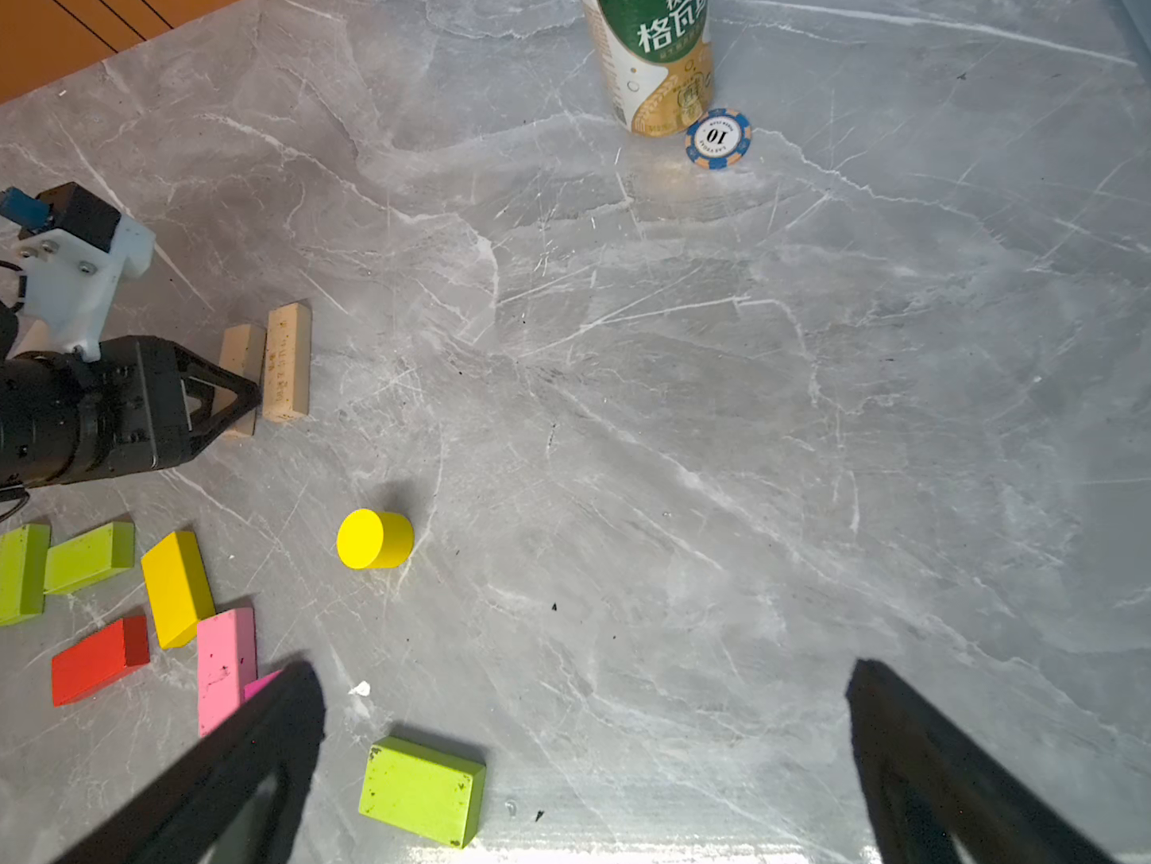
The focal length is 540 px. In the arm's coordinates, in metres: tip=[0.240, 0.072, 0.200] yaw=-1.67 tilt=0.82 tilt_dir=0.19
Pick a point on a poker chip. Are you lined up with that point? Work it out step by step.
Poker chip: at (720, 134)
Going straight down, the gripper lands at: (688, 609)
Gap right in the image ~ 0.037 m
Gap up in the image ~ 0.259 m
Image right, in the arm's axes = (cos(yaw), sin(yaw)) = (cos(-1.67), sin(-1.67)) = (-0.099, -0.995)
Image up, in the arm's axes = (-sin(yaw), cos(yaw)) = (0.995, -0.099)
Move = gap right * image right + gap up * image up = 0.037 * (-0.099, -0.995) + 0.259 * (0.995, -0.099) = (0.254, -0.062) m
Goal = tip + move = (0.240, 0.072) + (0.254, -0.062) = (0.494, 0.010) m
Distance to move = sqrt(0.254**2 + (-0.062)**2) = 0.261 m
Lined up (within 0.02 m)? 0.261 >= 0.02, so no
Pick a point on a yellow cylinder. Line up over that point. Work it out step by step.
Yellow cylinder: at (375, 539)
Going straight down, the gripper lands at: (688, 609)
Gap right in the image ~ -0.164 m
Gap up in the image ~ 0.034 m
Image right, in the arm's axes = (cos(yaw), sin(yaw)) = (cos(-1.67), sin(-1.67)) = (-0.099, -0.995)
Image up, in the arm's axes = (-sin(yaw), cos(yaw)) = (0.995, -0.099)
Move = gap right * image right + gap up * image up = -0.164 * (-0.099, -0.995) + 0.034 * (0.995, -0.099) = (0.050, 0.160) m
Goal = tip + move = (0.240, 0.072) + (0.050, 0.160) = (0.290, 0.232) m
Distance to move = sqrt(0.050**2 + 0.160**2) = 0.168 m
Lined up before moving (within 0.02 m)? 0.168 >= 0.02, so no
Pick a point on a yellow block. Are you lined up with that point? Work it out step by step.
Yellow block: at (174, 562)
Going straight down, the gripper lands at: (688, 609)
Gap right in the image ~ -0.326 m
Gap up in the image ~ 0.024 m
Image right, in the arm's axes = (cos(yaw), sin(yaw)) = (cos(-1.67), sin(-1.67)) = (-0.099, -0.995)
Image up, in the arm's axes = (-sin(yaw), cos(yaw)) = (0.995, -0.099)
Move = gap right * image right + gap up * image up = -0.326 * (-0.099, -0.995) + 0.024 * (0.995, -0.099) = (0.056, 0.322) m
Goal = tip + move = (0.240, 0.072) + (0.056, 0.322) = (0.296, 0.394) m
Distance to move = sqrt(0.056**2 + 0.322**2) = 0.327 m
Lined up (within 0.02 m)? 0.327 >= 0.02, so no
